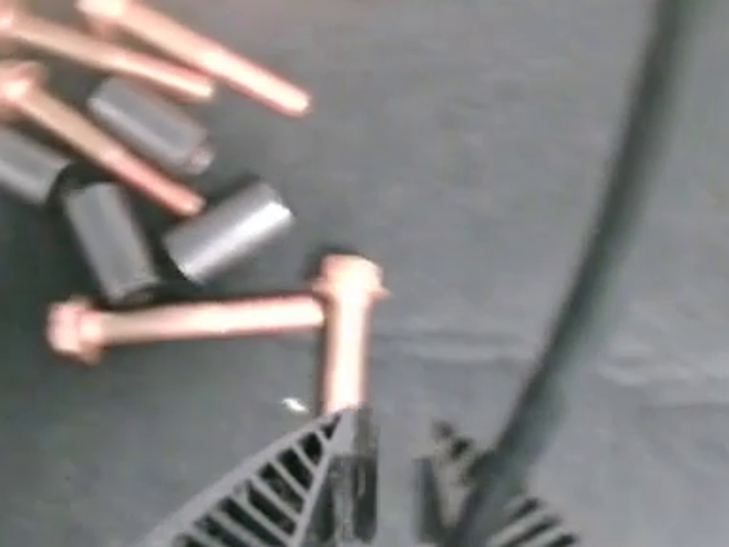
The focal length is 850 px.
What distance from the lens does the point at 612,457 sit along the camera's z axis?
235 millimetres

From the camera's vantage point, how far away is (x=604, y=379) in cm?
23.9

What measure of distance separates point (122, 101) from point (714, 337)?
0.182 meters

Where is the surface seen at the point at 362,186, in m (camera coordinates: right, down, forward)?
(0.000, -0.026, 0.256)

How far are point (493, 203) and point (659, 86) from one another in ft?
0.204

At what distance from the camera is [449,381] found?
0.243 m

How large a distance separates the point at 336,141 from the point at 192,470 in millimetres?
105

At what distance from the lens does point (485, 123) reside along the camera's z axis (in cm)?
25.6

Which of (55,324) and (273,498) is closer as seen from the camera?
(273,498)

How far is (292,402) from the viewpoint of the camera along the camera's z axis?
0.248 meters

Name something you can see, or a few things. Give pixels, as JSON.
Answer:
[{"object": "black cable", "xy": [612, 216]}]

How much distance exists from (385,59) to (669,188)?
94mm

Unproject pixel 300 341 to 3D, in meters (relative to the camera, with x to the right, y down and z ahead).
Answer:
(-0.019, 0.020, 0.252)

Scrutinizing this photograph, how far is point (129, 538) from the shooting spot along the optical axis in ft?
0.799

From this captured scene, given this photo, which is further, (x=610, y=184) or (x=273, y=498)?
(x=610, y=184)

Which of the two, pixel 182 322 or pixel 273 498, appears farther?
pixel 182 322

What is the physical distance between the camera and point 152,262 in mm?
253

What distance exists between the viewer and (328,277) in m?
0.246
